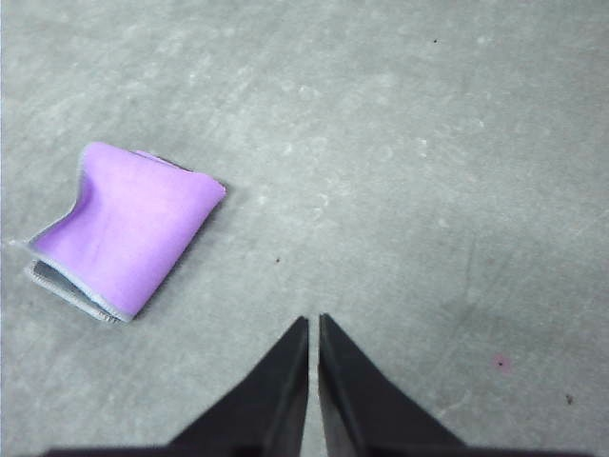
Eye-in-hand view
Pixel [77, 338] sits 323 mm from the camera.
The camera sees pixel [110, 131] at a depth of 424 mm.
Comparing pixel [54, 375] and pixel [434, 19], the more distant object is pixel [434, 19].
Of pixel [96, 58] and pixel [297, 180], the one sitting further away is pixel [96, 58].
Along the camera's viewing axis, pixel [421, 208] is 308 mm out.
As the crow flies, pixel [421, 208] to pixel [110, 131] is 309 mm.
